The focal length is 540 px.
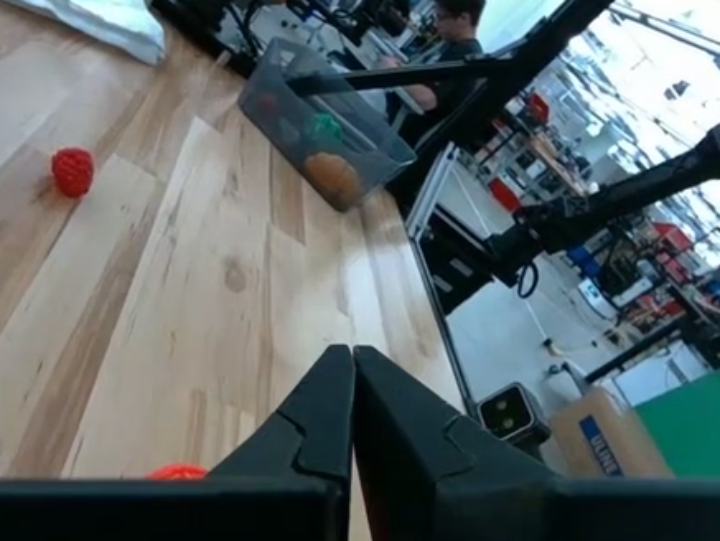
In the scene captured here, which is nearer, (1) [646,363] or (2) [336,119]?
(2) [336,119]

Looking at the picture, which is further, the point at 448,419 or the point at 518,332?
the point at 518,332

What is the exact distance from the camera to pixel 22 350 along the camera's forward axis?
0.213m

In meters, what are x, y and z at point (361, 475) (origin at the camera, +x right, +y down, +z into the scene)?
(0.000, 0.036, 0.092)

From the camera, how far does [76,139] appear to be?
33.8 cm

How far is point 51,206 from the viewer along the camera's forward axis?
11.08 inches

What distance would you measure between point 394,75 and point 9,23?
1.535ft

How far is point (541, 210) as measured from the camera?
34.44 inches

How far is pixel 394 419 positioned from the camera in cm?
7.4

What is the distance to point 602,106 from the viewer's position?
4822mm

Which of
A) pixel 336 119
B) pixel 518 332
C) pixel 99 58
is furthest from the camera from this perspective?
pixel 518 332

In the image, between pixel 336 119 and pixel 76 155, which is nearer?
pixel 76 155

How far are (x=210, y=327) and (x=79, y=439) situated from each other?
11.5cm

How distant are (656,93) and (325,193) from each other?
491.7cm

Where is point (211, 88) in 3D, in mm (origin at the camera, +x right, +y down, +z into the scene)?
(-164, -201, 578)

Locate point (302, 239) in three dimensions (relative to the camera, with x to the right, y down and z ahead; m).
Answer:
(-0.053, -0.028, 0.486)

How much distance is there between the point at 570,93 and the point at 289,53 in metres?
4.881

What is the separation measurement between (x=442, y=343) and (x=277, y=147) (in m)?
0.281

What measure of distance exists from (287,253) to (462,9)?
2.245m

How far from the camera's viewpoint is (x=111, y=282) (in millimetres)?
277

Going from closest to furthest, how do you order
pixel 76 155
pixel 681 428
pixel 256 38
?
pixel 76 155 < pixel 256 38 < pixel 681 428

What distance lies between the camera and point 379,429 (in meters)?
0.081

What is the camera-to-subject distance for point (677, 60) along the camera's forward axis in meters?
4.520
